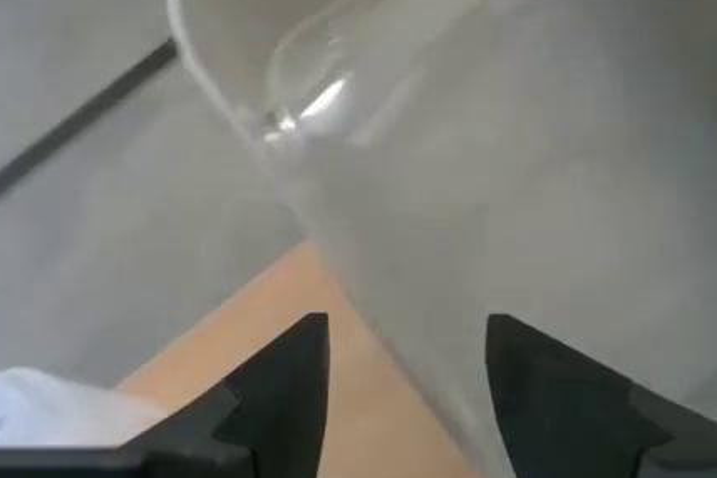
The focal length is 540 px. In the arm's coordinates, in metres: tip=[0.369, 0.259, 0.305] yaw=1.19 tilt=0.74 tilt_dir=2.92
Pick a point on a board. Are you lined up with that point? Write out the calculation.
Board: at (389, 421)
Spot straight below the gripper: (430, 400)
Gap right in the image ~ -0.019 m
Gap up in the image ~ -0.007 m
Image right, in the arm's axes = (cos(yaw), sin(yaw)) = (cos(1.19), sin(1.19)) = (0.372, 0.928)
Image up, in the arm's axes = (-sin(yaw), cos(yaw)) = (-0.928, 0.372)
Move = gap right * image right + gap up * image up = -0.019 * (0.372, 0.928) + (-0.007) * (-0.928, 0.372) = (-0.001, -0.020) m
Target = tip + move = (0.369, 0.259) + (-0.001, -0.020) = (0.368, 0.239) m
Length of the move = sqrt((-0.001)**2 + (-0.020)**2) = 0.02002 m
Lined up (within 0.02 m)? 0.02002 >= 0.02, so no
